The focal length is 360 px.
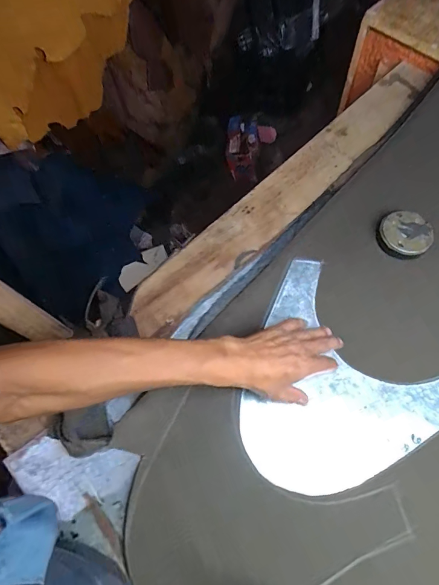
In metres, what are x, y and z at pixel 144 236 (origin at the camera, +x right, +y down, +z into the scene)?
(-0.321, -0.238, 1.524)

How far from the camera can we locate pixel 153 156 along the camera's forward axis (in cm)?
141.3

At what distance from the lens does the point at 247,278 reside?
54.4 cm

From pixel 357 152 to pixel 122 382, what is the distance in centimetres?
55.7

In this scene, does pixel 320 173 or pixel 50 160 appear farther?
pixel 50 160

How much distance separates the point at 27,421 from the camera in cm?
48.2

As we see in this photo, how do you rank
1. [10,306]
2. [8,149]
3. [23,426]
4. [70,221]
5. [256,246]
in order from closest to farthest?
1. [10,306]
2. [23,426]
3. [256,246]
4. [8,149]
5. [70,221]

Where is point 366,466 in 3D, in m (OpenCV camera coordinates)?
(0.181, 0.213, 0.434)

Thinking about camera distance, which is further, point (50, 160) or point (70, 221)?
point (70, 221)

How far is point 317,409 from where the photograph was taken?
0.470m

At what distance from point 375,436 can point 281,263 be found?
266mm

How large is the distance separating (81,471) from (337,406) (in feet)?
1.118

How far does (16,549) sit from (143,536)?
261 mm

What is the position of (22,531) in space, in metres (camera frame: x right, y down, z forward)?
(-0.135, 0.164, 0.245)

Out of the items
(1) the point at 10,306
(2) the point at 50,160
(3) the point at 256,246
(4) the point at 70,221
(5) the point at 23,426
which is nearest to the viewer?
(1) the point at 10,306

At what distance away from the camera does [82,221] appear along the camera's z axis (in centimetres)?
139.6

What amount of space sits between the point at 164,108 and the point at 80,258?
67.9 cm

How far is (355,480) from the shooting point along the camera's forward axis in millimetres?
428

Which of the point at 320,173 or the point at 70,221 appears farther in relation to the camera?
the point at 70,221

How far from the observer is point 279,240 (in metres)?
0.566

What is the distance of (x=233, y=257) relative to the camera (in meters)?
0.570

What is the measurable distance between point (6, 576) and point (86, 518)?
235 millimetres

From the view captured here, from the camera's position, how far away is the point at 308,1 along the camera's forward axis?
4.642ft
